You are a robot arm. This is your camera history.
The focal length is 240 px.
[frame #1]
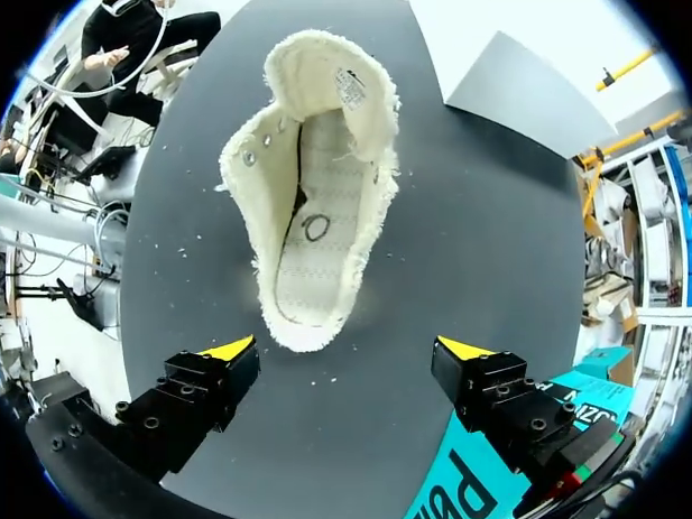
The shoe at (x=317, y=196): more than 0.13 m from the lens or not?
yes
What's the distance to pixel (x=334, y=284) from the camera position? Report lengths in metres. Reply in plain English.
Somewhere near 0.199 m.
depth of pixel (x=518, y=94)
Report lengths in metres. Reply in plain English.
The camera is 0.178 m from pixel (x=518, y=94).
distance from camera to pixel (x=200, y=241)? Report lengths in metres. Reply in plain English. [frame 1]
0.199 m or so.
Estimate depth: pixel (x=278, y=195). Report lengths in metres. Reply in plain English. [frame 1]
About 0.166 m.
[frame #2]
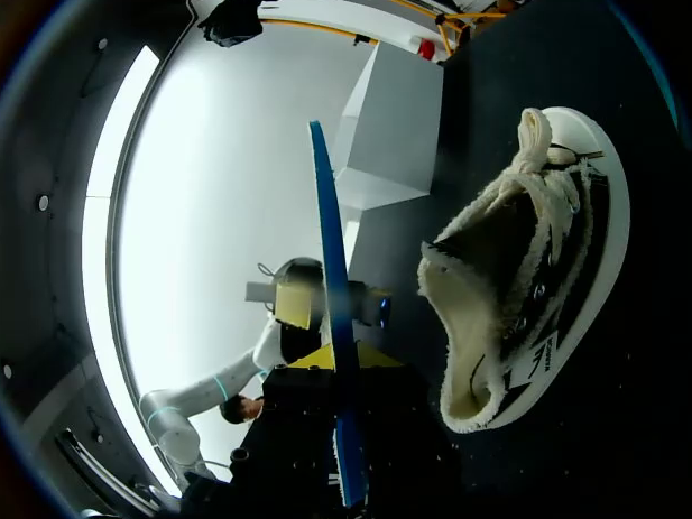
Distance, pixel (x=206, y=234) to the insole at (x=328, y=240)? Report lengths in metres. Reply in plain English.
1.682 m or so.
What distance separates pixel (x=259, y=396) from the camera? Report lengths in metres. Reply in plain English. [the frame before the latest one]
0.193 m or so.
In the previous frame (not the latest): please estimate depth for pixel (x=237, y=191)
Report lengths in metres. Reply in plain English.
It's roughly 0.122 m from the lens.
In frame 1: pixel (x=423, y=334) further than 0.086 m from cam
yes
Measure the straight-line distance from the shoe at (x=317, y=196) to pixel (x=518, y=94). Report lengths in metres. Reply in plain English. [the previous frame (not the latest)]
It comes to 0.281 m.
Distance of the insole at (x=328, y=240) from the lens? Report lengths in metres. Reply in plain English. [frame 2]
I'd estimate 0.099 m.
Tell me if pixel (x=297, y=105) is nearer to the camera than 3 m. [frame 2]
yes
